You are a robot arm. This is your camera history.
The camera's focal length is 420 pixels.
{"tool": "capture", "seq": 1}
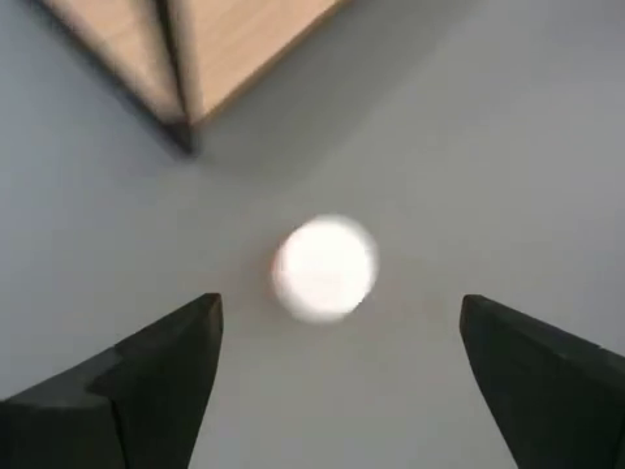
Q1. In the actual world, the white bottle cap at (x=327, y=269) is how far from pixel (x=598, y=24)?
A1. Roughly 30.7 centimeters.

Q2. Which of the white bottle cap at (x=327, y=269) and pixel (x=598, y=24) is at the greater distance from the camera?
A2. Pixel (x=598, y=24).

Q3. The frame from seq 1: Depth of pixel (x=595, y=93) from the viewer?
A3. Roughly 31.9 centimeters.

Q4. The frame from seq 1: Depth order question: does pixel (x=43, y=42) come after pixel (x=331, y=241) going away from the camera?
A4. Yes.

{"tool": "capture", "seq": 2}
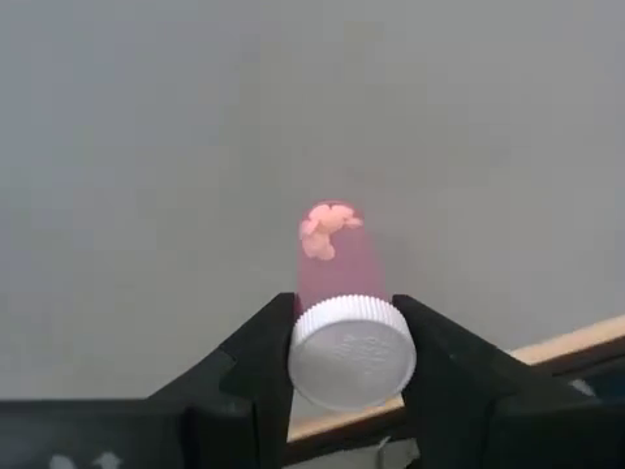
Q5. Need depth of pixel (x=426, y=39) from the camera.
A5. Roughly 13.5 centimeters.

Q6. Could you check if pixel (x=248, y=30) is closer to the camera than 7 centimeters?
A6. No.

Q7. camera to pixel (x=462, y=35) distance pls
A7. Roughly 13.5 centimeters.

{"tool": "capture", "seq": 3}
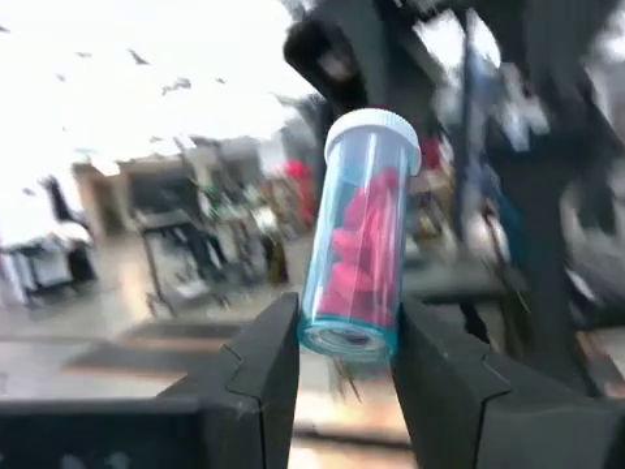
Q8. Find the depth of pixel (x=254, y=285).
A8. Roughly 458.9 centimeters.

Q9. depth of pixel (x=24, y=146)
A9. Roughly 444.1 centimeters.

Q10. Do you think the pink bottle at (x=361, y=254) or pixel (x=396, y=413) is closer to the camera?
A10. The pink bottle at (x=361, y=254).

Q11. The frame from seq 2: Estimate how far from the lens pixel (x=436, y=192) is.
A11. Roughly 16.0 centimeters.

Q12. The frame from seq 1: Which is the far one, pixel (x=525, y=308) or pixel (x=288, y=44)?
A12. Pixel (x=525, y=308).

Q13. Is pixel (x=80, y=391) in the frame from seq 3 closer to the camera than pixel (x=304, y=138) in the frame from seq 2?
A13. No.

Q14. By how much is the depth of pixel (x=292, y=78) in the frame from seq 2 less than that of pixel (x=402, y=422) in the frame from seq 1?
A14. 12.4 centimeters.

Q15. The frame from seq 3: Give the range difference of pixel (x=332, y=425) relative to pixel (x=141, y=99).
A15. Roughly -375.2 centimeters.

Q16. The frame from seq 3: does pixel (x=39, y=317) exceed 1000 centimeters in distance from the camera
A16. No.

